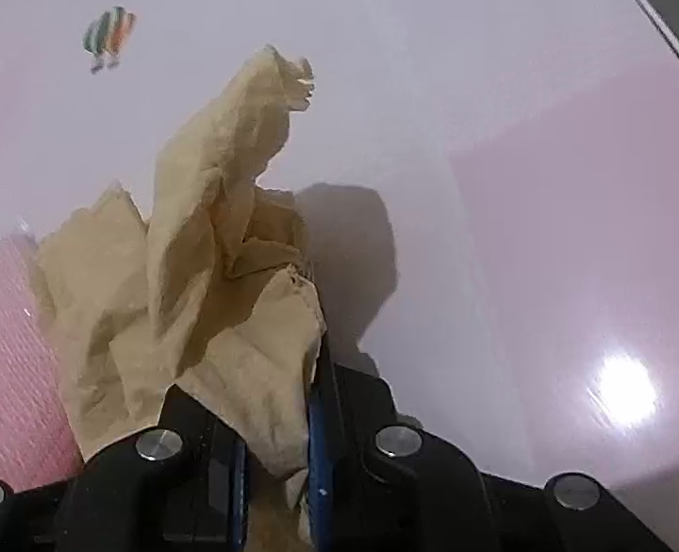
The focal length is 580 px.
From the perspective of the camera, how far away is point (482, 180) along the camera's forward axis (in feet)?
0.473

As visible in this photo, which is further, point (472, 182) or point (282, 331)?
point (472, 182)

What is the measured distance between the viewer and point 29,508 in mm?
69

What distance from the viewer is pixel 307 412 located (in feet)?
0.295

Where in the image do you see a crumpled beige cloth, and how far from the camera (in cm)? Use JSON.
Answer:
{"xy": [204, 267], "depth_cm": 9.9}

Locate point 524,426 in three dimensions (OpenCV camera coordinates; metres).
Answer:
(0.040, 0.033, 0.119)

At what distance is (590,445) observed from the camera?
0.111 metres

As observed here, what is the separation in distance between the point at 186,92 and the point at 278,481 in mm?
168

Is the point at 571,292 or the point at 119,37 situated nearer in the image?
the point at 571,292

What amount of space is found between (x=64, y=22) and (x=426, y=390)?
0.303 metres

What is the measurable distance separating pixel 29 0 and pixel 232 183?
361 millimetres

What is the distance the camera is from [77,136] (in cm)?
23.8

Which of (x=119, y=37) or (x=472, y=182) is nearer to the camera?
(x=472, y=182)

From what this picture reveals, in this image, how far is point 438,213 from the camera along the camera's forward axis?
0.146 metres

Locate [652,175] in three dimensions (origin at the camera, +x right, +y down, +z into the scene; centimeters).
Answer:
(7.5, -2.1, 12.3)

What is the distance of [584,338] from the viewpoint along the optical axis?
120 mm

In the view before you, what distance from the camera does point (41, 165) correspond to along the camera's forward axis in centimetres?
24.5

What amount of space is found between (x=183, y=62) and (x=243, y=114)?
0.139 metres
